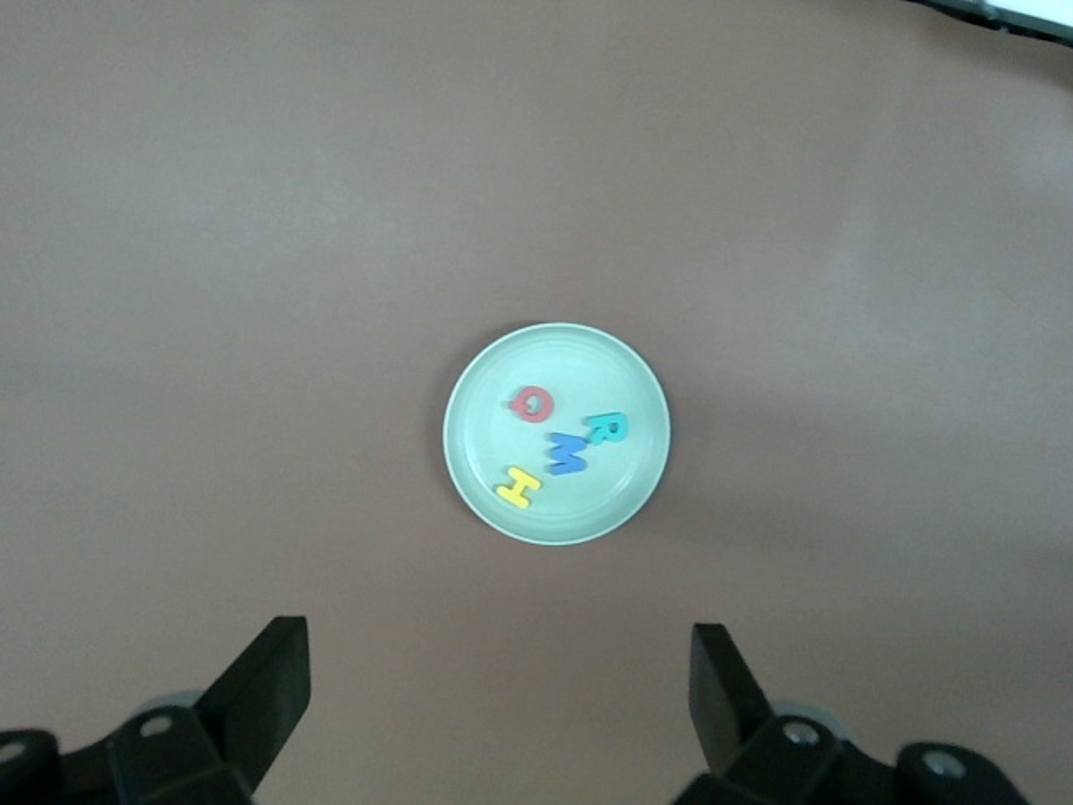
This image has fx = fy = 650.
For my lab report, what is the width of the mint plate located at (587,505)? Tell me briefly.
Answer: Around 20 cm across.
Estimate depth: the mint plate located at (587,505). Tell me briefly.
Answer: 60 cm, roughly.
